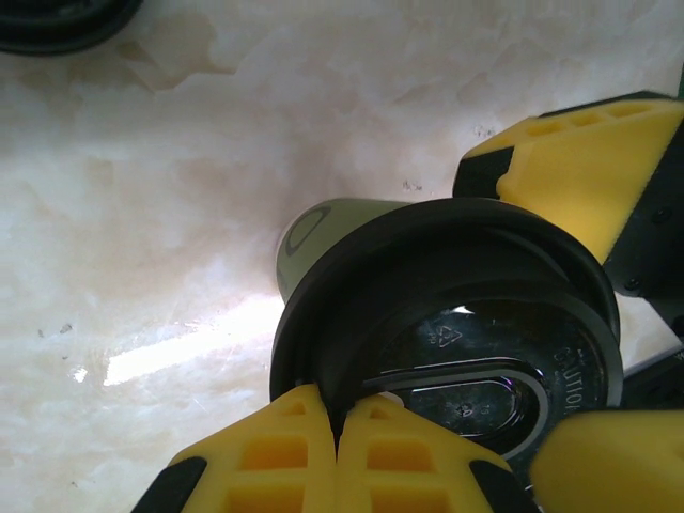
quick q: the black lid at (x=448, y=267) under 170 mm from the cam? Yep.
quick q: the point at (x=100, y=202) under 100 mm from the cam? Nope.
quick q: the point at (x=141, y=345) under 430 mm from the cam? Yep.
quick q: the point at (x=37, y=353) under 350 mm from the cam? Yep.
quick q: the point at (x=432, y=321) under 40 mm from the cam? Nope.
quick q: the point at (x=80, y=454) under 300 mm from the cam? Yep.
